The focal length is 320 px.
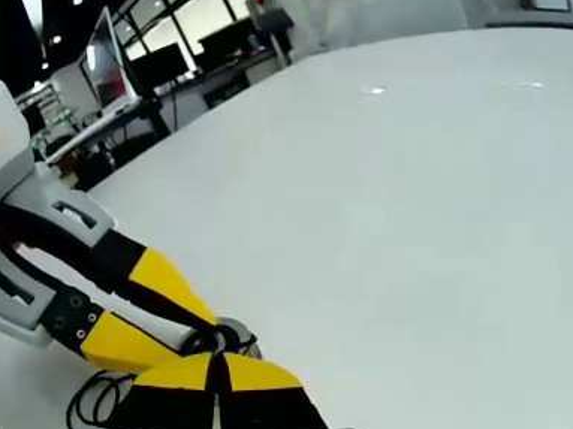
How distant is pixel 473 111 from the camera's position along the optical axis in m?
0.293

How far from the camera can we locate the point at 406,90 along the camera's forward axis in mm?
414

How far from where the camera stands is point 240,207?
280 millimetres

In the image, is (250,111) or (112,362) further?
(250,111)

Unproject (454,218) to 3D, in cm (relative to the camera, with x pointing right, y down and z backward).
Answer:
(10.8, 0.4, -18.3)

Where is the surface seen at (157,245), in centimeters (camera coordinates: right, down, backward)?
(-11.5, 3.0, -26.7)

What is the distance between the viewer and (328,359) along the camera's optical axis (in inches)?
5.33

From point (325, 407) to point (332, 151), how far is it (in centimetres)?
24.8

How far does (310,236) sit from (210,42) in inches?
108.70

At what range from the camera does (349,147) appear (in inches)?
12.34

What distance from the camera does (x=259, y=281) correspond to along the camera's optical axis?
19.4 centimetres

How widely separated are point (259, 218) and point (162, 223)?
4.50 inches

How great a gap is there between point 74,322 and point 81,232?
0.154ft

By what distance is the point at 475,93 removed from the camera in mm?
333

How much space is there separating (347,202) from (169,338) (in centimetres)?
15.5

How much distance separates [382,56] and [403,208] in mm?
616

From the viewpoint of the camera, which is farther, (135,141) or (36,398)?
(135,141)

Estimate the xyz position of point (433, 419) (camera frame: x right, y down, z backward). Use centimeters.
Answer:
(6.2, 7.9, -9.5)

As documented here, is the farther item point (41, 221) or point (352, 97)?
point (352, 97)

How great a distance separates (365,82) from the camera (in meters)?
0.503

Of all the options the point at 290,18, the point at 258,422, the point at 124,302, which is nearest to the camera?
the point at 258,422

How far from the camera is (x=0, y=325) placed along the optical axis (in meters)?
0.086

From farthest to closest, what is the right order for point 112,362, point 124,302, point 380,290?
point 124,302, point 380,290, point 112,362
